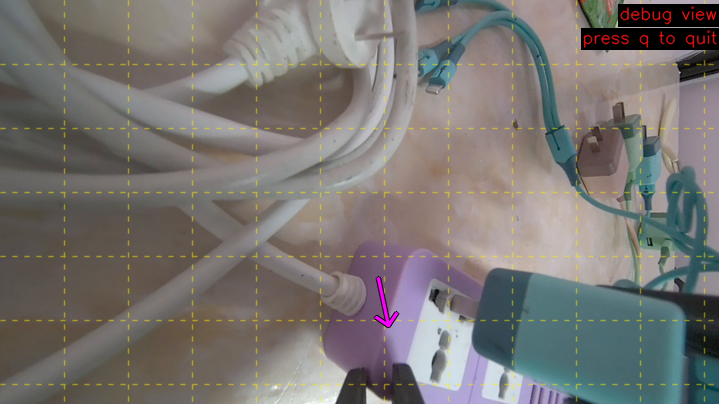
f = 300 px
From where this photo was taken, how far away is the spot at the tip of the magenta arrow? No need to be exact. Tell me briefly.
4 inches.
